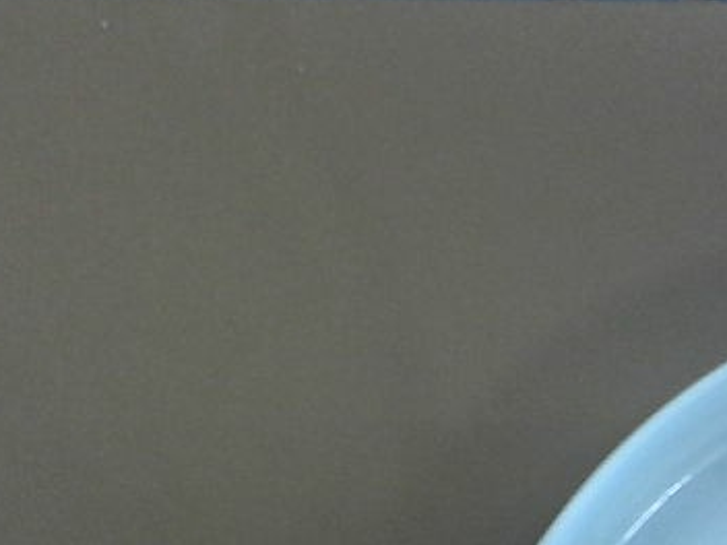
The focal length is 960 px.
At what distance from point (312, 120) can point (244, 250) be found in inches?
1.02

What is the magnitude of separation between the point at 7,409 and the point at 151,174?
4.6 centimetres

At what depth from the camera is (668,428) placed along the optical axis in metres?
0.150

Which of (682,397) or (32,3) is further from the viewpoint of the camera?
(32,3)

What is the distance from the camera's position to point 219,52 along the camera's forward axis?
0.562ft

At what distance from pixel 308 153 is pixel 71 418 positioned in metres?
0.060

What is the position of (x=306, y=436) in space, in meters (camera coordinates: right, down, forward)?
(-0.009, 0.027, 0.159)

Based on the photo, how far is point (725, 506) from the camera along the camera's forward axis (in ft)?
0.500

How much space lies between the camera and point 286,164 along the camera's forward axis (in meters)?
0.168

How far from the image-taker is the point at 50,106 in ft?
0.554

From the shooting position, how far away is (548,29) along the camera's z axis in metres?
0.173

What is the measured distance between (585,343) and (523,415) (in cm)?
1.6

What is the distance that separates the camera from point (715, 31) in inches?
6.84

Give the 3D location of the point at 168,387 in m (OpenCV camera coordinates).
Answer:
(-0.032, 0.019, 0.160)

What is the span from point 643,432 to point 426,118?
0.214ft

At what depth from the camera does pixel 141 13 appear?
0.172 m

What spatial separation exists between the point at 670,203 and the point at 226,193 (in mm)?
77

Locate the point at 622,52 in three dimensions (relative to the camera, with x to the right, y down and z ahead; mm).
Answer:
(46, -39, 173)

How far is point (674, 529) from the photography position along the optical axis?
5.96 inches
